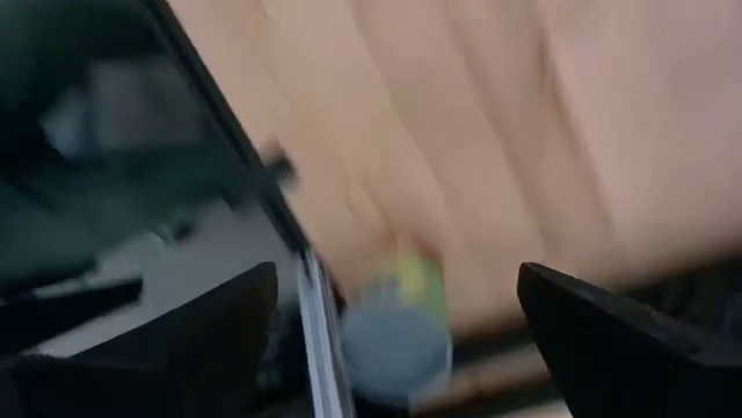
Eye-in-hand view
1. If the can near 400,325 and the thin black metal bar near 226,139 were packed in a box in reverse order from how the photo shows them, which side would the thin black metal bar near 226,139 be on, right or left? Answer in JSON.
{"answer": "right"}
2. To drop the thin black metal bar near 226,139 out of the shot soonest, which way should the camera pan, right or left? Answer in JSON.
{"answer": "right"}
